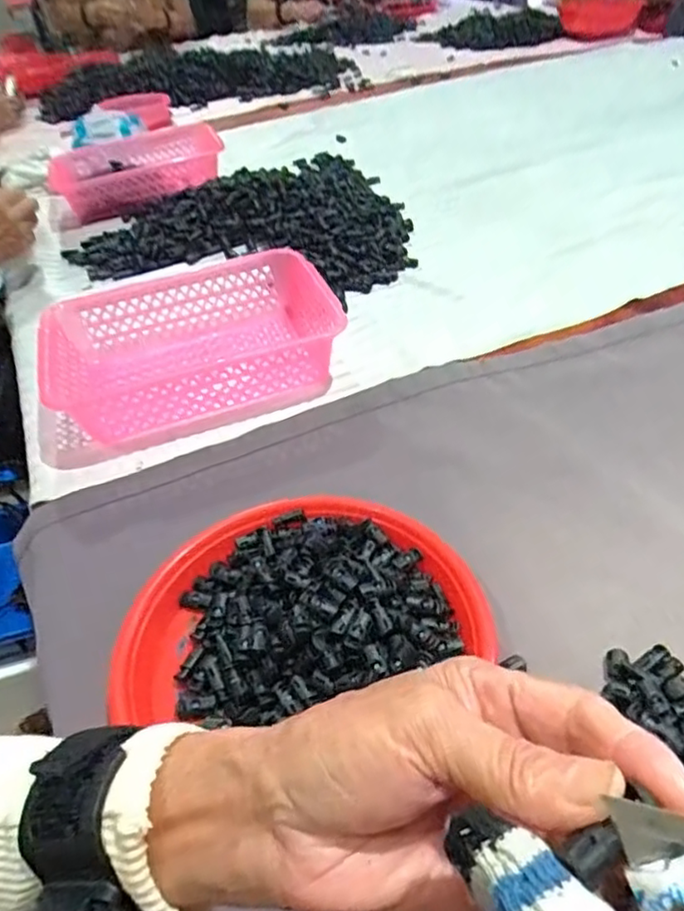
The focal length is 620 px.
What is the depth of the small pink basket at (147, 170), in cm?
118.5
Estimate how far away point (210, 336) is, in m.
0.667
